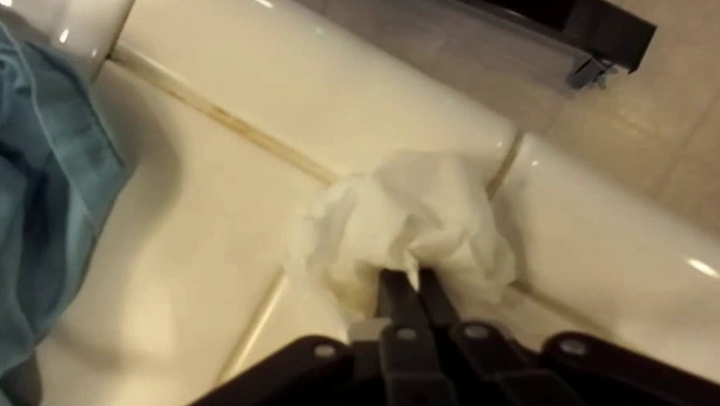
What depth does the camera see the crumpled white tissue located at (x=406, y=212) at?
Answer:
Estimated at 15.5 cm.
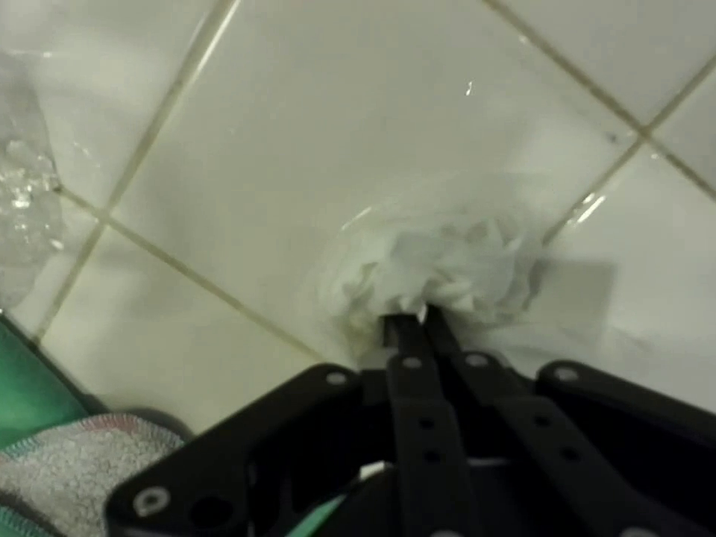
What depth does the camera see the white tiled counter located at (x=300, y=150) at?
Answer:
Estimated at 15.5 cm.
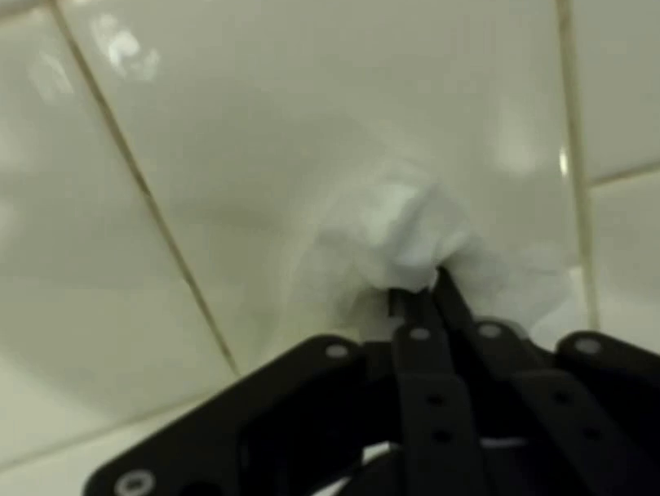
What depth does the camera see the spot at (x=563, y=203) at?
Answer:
Estimated at 17.1 cm.
